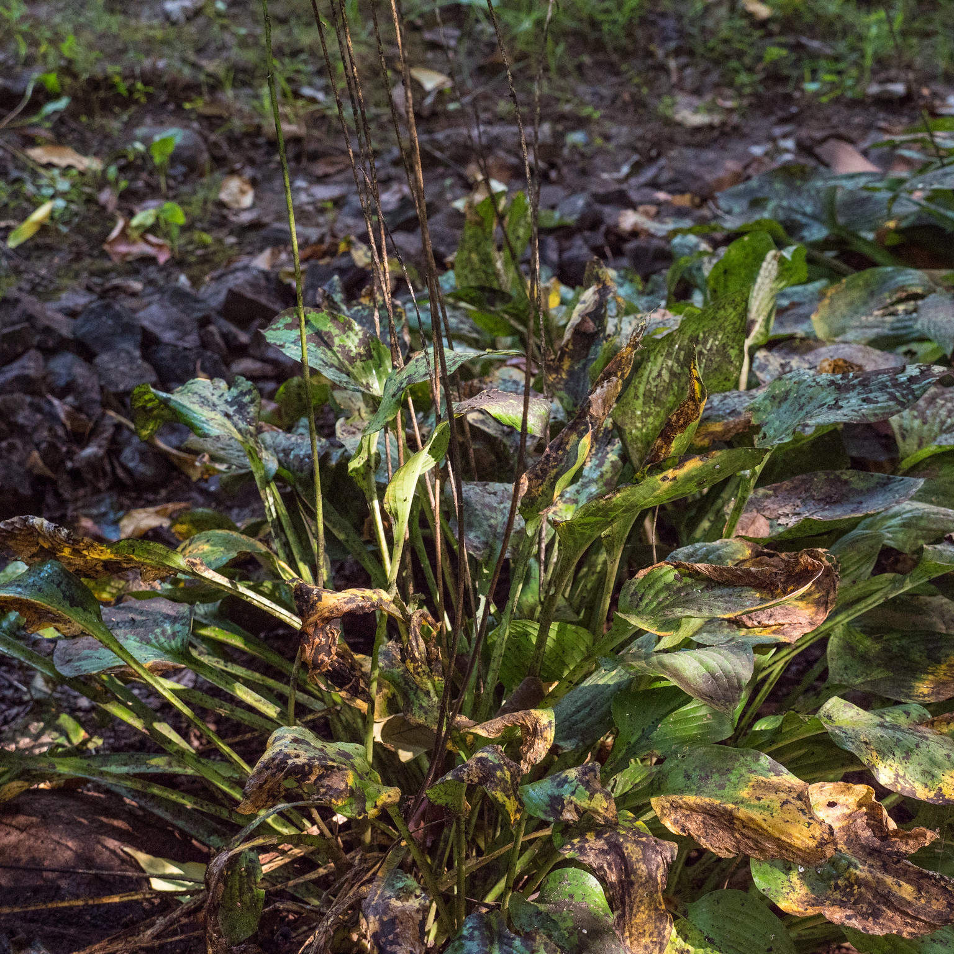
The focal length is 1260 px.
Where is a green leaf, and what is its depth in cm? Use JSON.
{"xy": [651, 493], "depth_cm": 81.6}
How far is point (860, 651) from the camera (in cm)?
95.4
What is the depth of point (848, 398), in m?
0.90
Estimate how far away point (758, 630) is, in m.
0.81
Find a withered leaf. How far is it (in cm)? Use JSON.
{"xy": [740, 806], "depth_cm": 79.1}
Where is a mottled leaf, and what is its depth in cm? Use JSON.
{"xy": [820, 503], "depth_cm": 95.2}
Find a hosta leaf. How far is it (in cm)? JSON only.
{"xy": [733, 594], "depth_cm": 80.3}
